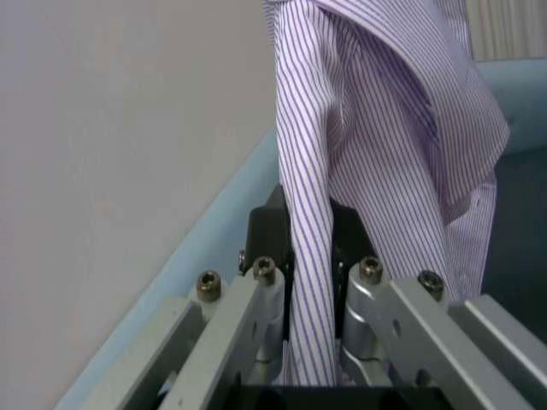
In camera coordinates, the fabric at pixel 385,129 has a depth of 15.9 cm.
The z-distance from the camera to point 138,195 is 56.0 cm.
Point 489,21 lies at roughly 108.9 cm from the camera.
